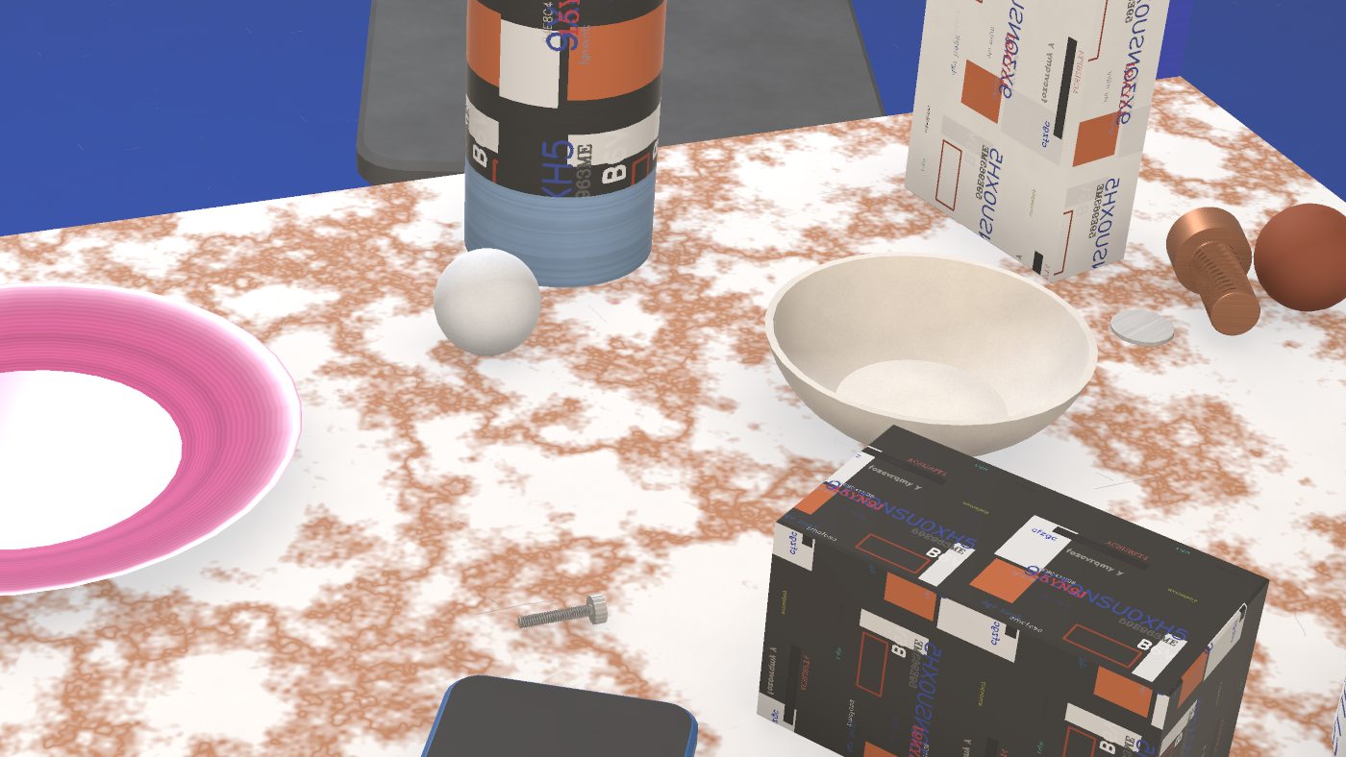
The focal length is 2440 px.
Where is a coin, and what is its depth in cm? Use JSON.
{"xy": [1142, 328], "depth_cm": 95.3}
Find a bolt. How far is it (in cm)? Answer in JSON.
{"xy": [1215, 267], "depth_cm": 95.3}
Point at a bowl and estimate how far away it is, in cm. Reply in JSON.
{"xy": [930, 349], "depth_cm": 92.1}
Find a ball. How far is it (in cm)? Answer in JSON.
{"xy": [486, 302], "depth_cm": 88.6}
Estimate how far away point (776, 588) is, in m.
0.717
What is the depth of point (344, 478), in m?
0.839
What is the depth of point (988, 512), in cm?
71.5
